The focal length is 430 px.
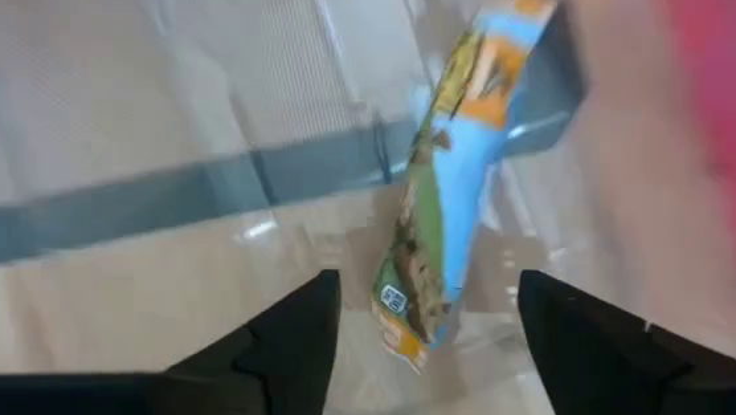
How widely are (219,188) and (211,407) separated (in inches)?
6.02

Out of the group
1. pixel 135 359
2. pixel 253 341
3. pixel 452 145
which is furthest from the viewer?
pixel 135 359

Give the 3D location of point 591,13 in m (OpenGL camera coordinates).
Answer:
(0.092, 0.079, -0.171)

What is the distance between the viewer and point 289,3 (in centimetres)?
18.4

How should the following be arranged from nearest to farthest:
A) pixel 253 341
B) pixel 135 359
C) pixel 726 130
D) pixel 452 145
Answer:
pixel 253 341
pixel 452 145
pixel 726 130
pixel 135 359

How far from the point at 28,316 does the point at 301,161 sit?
0.461 ft

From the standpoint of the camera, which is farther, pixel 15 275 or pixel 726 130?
pixel 15 275

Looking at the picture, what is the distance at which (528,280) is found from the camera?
0.099m

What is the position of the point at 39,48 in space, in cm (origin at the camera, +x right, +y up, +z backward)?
(-14.5, 7.0, -19.6)

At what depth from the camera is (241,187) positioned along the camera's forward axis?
18.5 cm

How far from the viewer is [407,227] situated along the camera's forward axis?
0.482 ft

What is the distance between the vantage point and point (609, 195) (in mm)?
170

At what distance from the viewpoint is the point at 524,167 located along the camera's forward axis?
173 millimetres

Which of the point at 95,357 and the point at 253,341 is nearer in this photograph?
the point at 253,341

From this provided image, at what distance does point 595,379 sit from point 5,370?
0.239 metres

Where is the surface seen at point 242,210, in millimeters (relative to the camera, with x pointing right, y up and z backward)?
(-53, -1, -185)

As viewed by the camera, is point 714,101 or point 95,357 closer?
point 714,101

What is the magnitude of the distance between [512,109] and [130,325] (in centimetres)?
18.8

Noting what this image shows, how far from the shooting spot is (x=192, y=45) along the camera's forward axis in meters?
0.188

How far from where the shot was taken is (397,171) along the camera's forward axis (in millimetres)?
178

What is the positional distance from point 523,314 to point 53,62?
219 mm

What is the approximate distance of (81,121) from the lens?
0.193m

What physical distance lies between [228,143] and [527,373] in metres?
0.158
